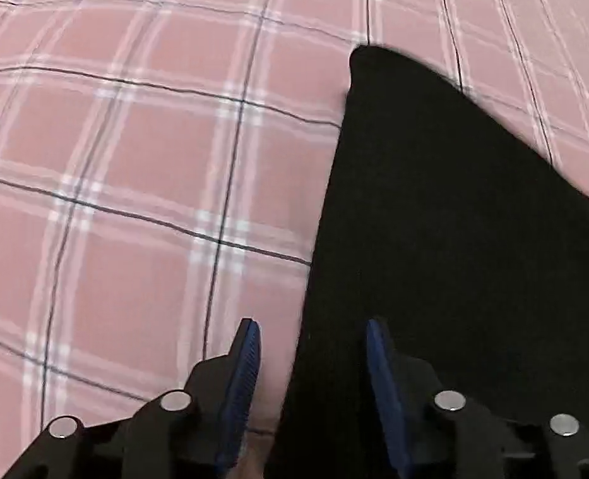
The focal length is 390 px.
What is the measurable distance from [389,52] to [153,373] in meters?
0.261

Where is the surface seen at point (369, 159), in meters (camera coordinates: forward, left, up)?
(0.221, -0.044, 0.047)

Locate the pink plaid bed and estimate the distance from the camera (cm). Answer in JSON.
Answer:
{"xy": [95, 143], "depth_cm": 20.6}

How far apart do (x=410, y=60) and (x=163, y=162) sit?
191 mm

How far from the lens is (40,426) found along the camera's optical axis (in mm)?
149

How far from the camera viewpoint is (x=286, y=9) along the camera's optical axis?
271 mm

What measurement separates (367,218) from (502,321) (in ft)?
0.329

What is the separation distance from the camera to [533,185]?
0.777ft

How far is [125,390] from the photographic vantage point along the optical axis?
0.164m

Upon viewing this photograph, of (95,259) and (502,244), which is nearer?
(95,259)

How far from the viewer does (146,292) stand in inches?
7.17

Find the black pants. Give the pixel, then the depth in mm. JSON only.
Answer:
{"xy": [492, 258], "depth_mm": 210}

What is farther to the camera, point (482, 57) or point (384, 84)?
point (482, 57)

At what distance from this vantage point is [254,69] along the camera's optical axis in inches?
9.53

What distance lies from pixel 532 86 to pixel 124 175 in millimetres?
350

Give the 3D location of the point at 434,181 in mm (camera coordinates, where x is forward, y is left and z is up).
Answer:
(222, -85, 35)

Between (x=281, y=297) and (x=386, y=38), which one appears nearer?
(x=281, y=297)

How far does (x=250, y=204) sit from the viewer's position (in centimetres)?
20.7

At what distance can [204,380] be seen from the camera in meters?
0.094
